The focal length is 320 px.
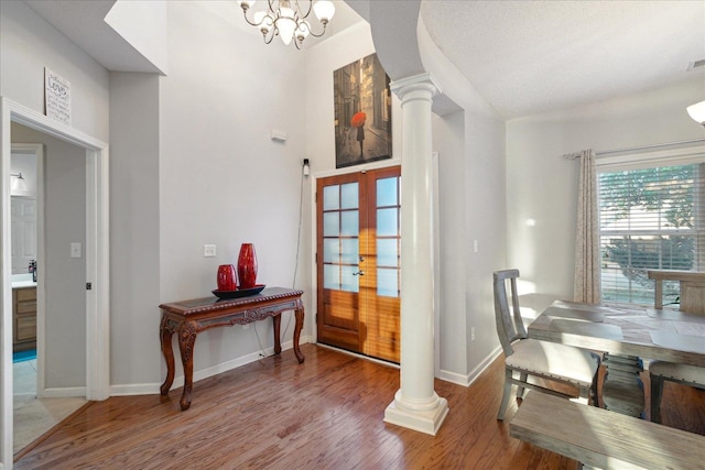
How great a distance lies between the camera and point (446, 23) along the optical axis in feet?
7.34

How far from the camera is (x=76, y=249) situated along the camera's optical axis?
2.66 meters

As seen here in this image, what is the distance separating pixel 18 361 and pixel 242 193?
2994 millimetres

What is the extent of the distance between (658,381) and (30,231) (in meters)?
6.75

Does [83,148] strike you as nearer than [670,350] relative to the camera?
No

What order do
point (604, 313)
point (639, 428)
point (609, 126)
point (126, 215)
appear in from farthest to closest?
point (609, 126)
point (126, 215)
point (604, 313)
point (639, 428)

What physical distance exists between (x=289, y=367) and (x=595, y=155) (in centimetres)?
387

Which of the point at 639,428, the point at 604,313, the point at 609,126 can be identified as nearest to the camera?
the point at 639,428

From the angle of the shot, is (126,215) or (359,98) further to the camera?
(359,98)

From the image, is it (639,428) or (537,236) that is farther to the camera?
(537,236)

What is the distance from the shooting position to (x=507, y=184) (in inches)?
154

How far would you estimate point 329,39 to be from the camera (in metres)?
3.76

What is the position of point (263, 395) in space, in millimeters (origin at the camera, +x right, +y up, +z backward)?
(-730, -1325, -2660)

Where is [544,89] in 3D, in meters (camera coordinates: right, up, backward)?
(1.88, 1.42, -3.15)

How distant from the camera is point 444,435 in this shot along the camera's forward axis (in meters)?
2.10

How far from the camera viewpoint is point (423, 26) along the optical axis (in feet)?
7.34

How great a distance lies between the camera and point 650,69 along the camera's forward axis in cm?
279

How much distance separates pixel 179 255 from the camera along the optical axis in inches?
112

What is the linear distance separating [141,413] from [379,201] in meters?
2.67

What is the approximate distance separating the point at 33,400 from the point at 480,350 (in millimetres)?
3833

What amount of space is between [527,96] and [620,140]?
1066 mm

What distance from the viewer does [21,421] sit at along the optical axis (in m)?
2.27

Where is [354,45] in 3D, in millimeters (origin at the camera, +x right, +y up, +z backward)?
(18, 2088, -3559)
